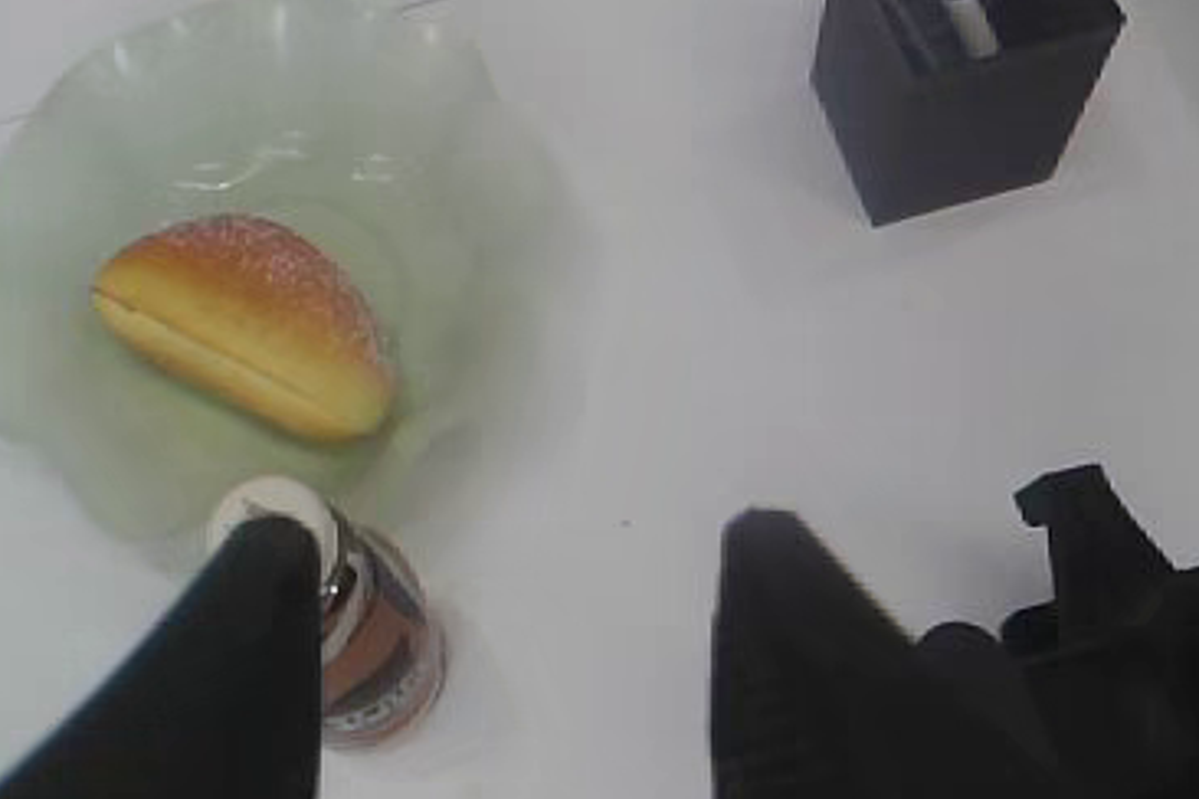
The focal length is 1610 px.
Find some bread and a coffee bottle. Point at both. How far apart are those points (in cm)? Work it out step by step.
Bread: pixel (244, 325), depth ≈ 54.8 cm
Coffee bottle: pixel (352, 627), depth ≈ 44.3 cm
Gap in the image plane ≈ 8.8 cm
Depth gap = 54.8 − 44.3 = 10.5 cm
Straight-line distance = √(gap in the image plane² + depth gap²) = √(8.8² + 10.5²) = 13.7 cm
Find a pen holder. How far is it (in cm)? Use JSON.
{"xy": [961, 142], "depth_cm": 56.4}
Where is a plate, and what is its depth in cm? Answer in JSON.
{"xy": [90, 211], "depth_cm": 61.2}
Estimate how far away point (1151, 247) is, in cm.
59.7
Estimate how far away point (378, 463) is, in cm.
54.9
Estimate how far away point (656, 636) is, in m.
0.55
